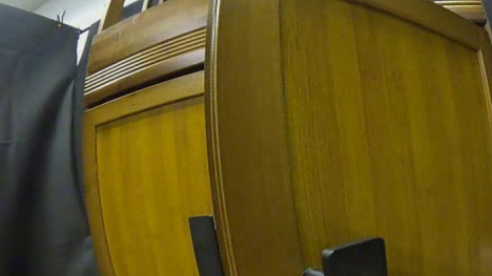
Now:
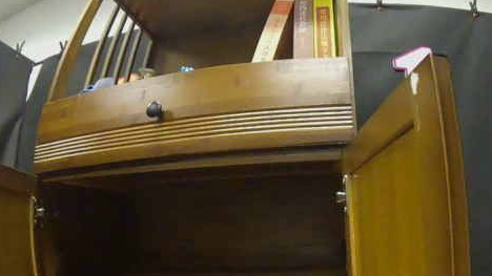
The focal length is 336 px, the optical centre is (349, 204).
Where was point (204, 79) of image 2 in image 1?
out of view
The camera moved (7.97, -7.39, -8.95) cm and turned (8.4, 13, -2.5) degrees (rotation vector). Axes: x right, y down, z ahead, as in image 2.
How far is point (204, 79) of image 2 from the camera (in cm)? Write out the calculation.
In image 1: out of view, so can't triangulate
Depth by eye ≈ 43.8 cm
